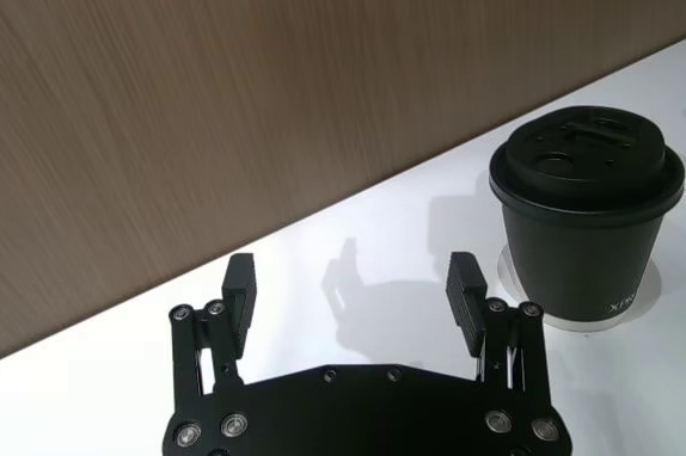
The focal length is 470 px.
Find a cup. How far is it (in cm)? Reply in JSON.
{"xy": [587, 178], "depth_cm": 20.6}
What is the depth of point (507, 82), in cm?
47.9
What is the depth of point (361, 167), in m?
0.436
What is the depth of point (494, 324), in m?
0.150
